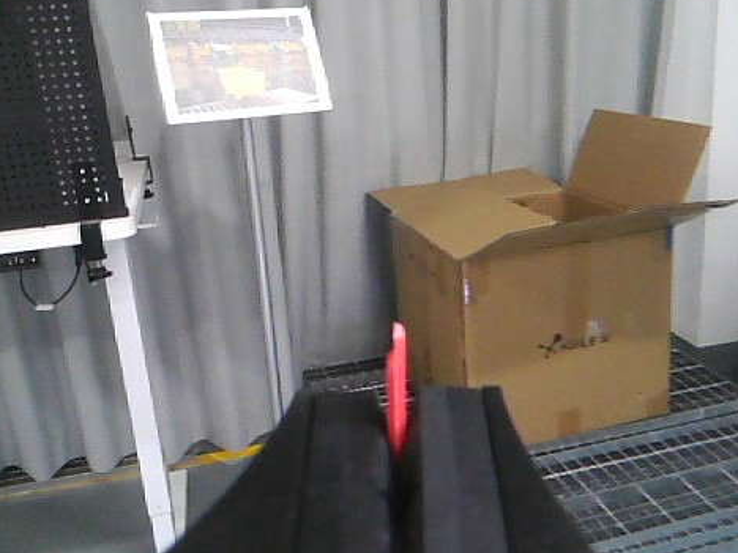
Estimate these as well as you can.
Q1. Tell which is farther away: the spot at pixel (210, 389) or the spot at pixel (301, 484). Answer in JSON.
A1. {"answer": "spot at pixel (210, 389)"}

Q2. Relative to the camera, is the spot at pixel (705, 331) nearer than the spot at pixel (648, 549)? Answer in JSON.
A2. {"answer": false}

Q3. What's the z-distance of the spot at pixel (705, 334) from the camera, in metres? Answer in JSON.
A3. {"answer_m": 2.26}

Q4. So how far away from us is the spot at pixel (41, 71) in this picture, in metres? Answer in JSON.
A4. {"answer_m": 1.11}

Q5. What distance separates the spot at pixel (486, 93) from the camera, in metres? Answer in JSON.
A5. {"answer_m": 2.07}

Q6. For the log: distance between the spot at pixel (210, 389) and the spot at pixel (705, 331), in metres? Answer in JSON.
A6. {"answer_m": 1.42}

